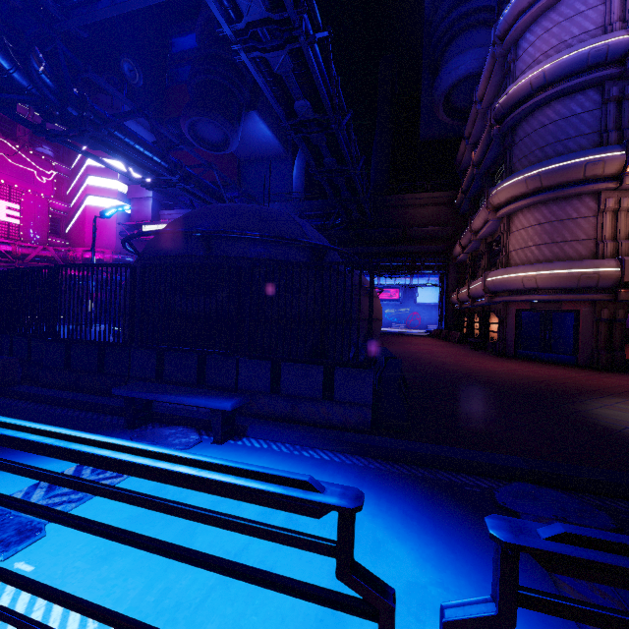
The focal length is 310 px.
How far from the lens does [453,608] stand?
38.4 inches

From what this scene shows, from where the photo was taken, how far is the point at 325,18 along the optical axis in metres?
48.3

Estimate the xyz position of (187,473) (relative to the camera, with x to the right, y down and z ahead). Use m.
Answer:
(-0.47, 0.59, 1.17)

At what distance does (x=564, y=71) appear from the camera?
1387 cm

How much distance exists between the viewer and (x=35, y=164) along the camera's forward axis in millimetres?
35688

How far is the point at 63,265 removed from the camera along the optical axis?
7.32 metres

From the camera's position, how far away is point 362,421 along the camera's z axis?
204 inches

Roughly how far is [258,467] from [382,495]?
293 centimetres

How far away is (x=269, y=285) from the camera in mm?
7730

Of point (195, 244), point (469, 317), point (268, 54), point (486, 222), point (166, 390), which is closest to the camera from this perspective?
point (166, 390)

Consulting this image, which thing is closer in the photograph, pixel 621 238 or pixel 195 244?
pixel 195 244

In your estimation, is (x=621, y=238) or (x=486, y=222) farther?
(x=486, y=222)

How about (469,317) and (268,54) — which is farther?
(469,317)

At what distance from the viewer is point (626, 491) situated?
3.66 m

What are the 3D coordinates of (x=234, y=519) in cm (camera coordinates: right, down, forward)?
(-30, 76, 117)

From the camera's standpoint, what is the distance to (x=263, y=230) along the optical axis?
837 cm

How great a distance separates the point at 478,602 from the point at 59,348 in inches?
352

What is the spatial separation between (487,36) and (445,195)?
1215 centimetres

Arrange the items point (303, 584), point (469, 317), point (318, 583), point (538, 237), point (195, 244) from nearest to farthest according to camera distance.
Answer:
point (303, 584) → point (318, 583) → point (195, 244) → point (538, 237) → point (469, 317)

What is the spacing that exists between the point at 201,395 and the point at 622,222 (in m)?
17.8

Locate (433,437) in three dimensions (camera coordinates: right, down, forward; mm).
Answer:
(1895, 1958, 4992)

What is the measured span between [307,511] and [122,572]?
2335 mm

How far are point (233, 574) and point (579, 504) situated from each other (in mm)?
4065
